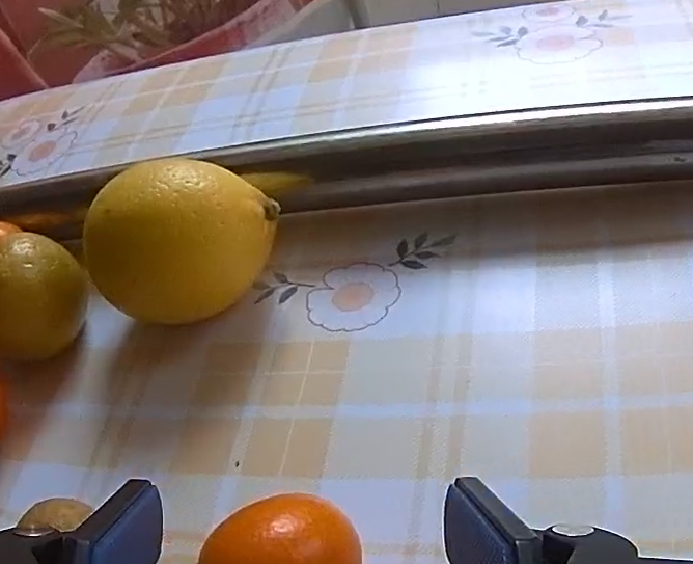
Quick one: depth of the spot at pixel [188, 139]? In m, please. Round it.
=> 0.36 m
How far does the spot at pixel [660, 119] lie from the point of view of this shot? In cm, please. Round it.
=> 23 cm
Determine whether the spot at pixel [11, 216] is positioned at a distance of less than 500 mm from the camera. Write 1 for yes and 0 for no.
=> 1
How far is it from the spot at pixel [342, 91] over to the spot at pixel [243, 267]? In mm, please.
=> 136 mm
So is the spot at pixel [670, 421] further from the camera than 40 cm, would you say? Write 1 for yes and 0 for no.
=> 0
